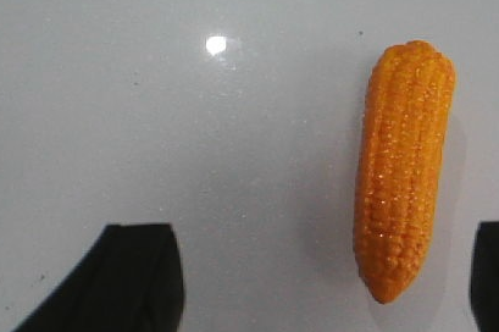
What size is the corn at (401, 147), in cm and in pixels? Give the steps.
True span ≈ 13.6 cm
Endpoints: (377, 301), (418, 40)
Span in the image = sqrt((418 - 377)^2 + (301 - 40)^2) = 264 px
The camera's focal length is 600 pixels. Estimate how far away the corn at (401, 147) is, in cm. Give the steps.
Distance from the camera = focal length * true span / span in the image = 600 * 13.6 / 264 = 30.9 cm
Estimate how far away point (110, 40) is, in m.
0.38
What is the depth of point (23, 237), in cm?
32.3
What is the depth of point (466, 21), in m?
0.38
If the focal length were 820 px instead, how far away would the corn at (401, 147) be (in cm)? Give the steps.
Distance from the camera = focal length * true span / span in the image = 820 * 13.6 / 264 = 42.2 cm
